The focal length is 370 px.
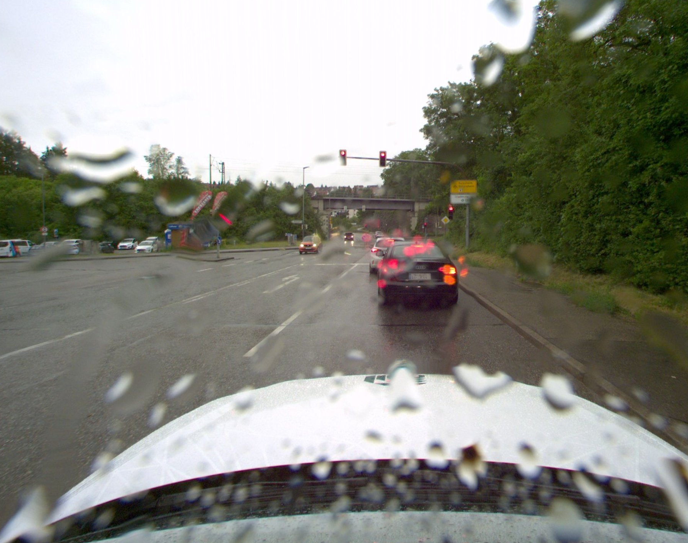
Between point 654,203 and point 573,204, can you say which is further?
point 573,204

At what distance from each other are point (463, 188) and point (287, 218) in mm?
48628

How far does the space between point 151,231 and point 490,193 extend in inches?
2202

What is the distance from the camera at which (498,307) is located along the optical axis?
6865 mm

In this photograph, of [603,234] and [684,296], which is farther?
[603,234]

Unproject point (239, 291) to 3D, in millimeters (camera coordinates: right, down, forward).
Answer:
(-2753, 502, 10676)

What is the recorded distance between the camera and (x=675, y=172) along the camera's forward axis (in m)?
5.95

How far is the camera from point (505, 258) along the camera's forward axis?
15.2 metres

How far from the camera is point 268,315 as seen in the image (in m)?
7.54

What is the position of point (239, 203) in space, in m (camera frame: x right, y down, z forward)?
(-17.16, -11.59, 64.41)

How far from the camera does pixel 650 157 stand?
250 inches

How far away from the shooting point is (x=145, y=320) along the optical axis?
7.52 meters

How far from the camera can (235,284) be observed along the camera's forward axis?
40.2 ft

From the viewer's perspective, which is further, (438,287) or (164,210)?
(164,210)

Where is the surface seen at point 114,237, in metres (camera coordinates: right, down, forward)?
(-33.80, -5.37, 60.09)

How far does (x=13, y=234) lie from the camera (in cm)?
5918

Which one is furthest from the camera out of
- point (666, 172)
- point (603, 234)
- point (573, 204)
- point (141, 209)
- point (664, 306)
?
point (141, 209)

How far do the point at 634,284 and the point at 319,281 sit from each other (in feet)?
28.6

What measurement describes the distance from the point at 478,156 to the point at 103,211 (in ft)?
191

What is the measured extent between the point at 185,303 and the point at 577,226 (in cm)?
1026

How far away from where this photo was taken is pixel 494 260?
1595cm

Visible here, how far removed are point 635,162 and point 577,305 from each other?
3113mm

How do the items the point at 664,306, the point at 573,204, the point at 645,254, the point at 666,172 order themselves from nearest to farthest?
the point at 664,306
the point at 666,172
the point at 645,254
the point at 573,204
